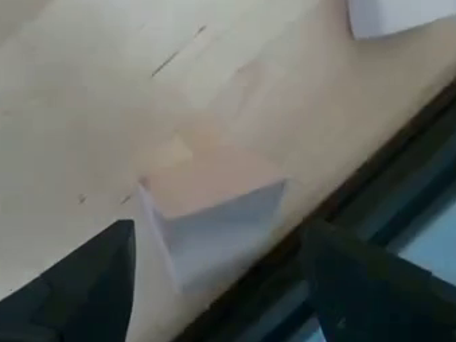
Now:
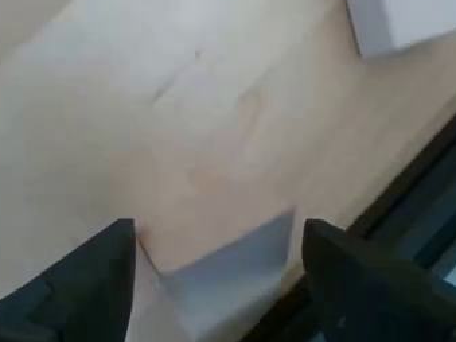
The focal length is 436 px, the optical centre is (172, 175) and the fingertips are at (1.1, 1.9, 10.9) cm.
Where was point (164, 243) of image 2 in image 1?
[163, 195]
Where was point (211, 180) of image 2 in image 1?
[208, 144]
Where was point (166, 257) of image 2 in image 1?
[163, 207]
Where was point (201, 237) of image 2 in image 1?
[196, 196]
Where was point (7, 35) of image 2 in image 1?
out of view
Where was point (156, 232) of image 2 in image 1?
[155, 186]
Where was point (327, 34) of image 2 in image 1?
[323, 16]
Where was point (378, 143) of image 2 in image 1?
[362, 119]
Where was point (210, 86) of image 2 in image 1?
[212, 58]
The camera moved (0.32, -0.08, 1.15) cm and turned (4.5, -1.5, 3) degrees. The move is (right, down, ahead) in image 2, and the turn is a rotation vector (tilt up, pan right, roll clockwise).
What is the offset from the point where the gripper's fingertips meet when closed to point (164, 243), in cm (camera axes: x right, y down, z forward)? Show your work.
Match in image 1: (163, 195)
Lens distortion: small, but the parallax is too slight for a reliable depth
Depth ≈ 11.2 cm
Right of the camera = (x − centre x) × depth / focal length = (164 − 172) × 11.2 / 436 = -0.2 cm
Down from the camera = (y − centre y) × depth / focal length = (243 − 175) × 11.2 / 436 = 1.7 cm
Offset = (right, down, depth) − fingertips = (-0.2, 1.7, 11.2) − (1.1, 1.9, 10.9) = (-1.3, -0.2, 0.3) cm
If I closed now, would that point be between the fingertips? yes
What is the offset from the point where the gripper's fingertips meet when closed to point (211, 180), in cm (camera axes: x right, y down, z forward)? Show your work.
Match in image 1: (208, 144)
Lens distortion: small
Corrected for the turn = (208, 144) rotated by (-4.5, 1.5, -3) degrees = (219, 176)
Parallax in x = 219 − 211 = 8 px, too small to triangulate
Depth ≈ 12.0 cm
Right of the camera = (x − centre x) × depth / focal length = (211 − 172) × 12.0 / 436 = 1.1 cm
Down from the camera = (y − centre y) × depth / focal length = (180 − 175) × 12.0 / 436 = 0.1 cm
Offset = (right, down, depth) − fingertips = (1.1, 0.1, 12.0) − (1.1, 1.9, 10.9) = (0.0, -1.8, 1.1) cm
If I closed now, would that point be between the fingertips? no
